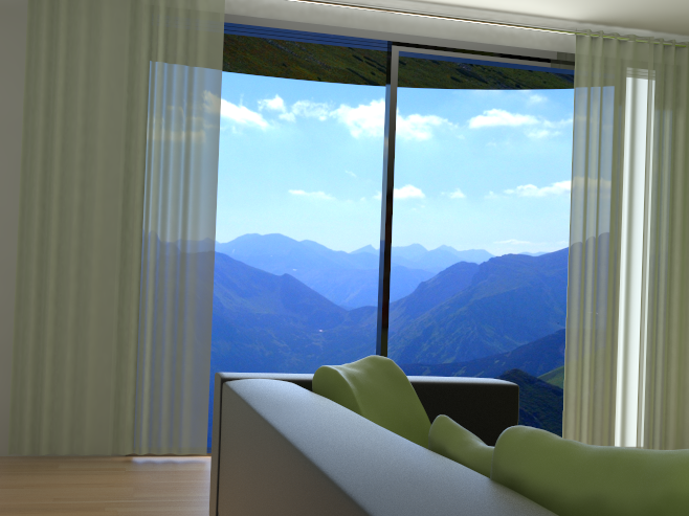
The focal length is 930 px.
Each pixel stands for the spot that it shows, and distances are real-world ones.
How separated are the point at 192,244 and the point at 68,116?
0.93m

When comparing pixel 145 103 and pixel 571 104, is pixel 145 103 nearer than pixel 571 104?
Yes

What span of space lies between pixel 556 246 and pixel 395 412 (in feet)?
29.8

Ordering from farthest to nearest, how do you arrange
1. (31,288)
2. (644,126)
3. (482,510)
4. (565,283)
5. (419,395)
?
(565,283) → (644,126) → (31,288) → (419,395) → (482,510)

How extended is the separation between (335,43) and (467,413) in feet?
10.3

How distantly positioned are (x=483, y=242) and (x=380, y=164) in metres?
1.63

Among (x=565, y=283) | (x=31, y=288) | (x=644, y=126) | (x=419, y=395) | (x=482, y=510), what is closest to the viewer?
(x=482, y=510)

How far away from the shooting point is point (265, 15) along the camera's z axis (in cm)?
535

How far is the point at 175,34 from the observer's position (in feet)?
16.7

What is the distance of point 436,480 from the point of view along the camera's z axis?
1231 millimetres

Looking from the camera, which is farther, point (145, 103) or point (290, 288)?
point (290, 288)

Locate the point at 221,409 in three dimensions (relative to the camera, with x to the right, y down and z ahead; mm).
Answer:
(-383, 473, 2888)

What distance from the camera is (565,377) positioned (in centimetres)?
557

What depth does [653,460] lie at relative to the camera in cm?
108

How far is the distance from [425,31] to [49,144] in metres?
2.25

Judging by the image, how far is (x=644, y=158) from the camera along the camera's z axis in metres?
5.70

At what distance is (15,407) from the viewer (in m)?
4.86

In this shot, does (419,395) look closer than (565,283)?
Yes

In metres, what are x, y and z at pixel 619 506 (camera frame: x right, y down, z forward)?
(0.33, 0.30, 1.10)

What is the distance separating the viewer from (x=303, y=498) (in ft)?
4.91

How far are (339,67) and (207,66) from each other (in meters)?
6.87

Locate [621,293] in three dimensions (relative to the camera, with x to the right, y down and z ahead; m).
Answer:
(1.69, 0.22, 5.62)

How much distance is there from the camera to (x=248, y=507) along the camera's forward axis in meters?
2.16
